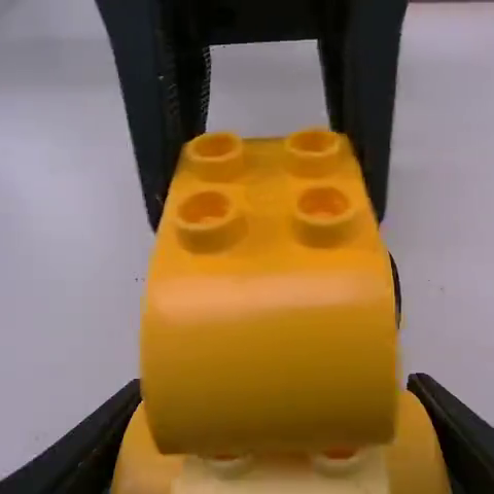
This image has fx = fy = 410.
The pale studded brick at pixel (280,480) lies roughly 1.4 inches from the fingertips.
